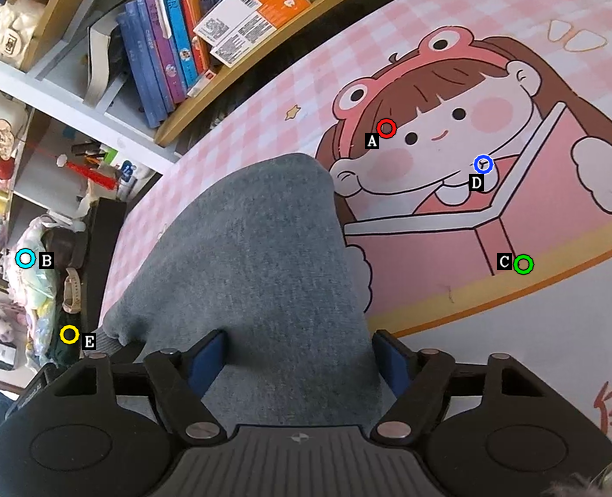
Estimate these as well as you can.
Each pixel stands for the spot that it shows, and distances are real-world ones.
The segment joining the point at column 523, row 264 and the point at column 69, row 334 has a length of 69 centimetres.
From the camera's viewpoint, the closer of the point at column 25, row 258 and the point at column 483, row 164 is the point at column 483, row 164.
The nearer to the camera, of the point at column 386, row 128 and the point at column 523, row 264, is the point at column 523, row 264.
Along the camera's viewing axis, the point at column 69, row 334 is 49 centimetres out.
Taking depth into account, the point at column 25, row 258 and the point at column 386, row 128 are 73 centimetres apart.
